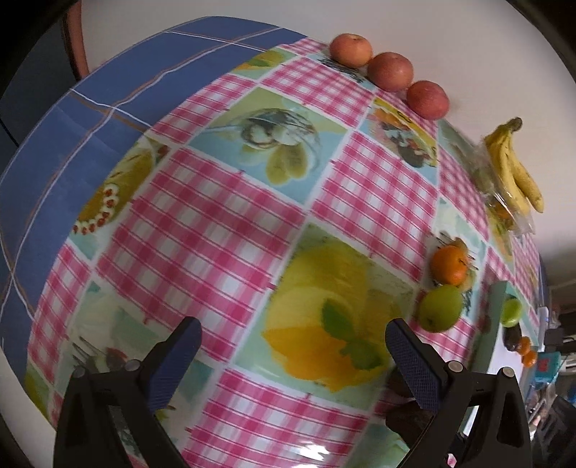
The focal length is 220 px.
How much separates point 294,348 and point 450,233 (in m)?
0.214

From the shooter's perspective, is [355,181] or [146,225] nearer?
[146,225]

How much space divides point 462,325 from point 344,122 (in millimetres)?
262

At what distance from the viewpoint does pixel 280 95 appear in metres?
0.198

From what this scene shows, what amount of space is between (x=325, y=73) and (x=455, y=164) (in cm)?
24.0

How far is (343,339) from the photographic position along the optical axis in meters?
0.150

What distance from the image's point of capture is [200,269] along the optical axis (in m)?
0.138

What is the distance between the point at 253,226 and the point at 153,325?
9.9cm

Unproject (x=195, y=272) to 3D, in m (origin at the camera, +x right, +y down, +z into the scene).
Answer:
(-0.064, 0.013, 0.137)

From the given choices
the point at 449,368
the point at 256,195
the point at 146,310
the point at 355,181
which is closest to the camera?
the point at 449,368

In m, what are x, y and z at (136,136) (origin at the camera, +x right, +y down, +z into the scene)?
(-0.146, -0.109, 0.148)

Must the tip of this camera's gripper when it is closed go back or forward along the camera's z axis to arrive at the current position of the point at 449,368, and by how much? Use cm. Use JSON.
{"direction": "back", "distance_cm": 7.1}

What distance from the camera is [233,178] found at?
0.526ft

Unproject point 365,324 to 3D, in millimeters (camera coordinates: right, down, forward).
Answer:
(57, 55, 157)

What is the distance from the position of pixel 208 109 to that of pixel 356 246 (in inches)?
7.53

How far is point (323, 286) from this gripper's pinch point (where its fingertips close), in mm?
36

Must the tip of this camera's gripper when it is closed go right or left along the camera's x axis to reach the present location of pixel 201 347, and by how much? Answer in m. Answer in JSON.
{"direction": "left", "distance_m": 0.058}

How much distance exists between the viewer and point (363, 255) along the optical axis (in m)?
0.171

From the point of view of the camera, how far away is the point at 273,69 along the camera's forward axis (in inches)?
8.23

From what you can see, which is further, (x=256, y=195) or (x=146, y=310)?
(x=256, y=195)

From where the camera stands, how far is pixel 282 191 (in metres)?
0.167

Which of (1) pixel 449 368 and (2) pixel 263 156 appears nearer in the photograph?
(1) pixel 449 368

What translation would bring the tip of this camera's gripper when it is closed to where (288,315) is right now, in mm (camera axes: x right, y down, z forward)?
(-2, 7, 15)

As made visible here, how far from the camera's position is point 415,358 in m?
0.073

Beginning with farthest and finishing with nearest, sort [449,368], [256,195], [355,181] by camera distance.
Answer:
[355,181]
[256,195]
[449,368]

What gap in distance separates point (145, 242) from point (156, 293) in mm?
37

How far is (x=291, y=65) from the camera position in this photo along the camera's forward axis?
21.9 cm
